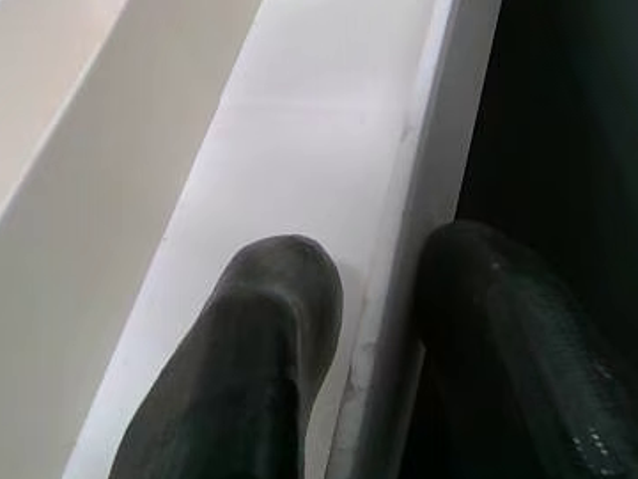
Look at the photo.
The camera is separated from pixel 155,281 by 14.1 cm.
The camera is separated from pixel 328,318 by 8.1 cm.
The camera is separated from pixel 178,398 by 6.9 cm.
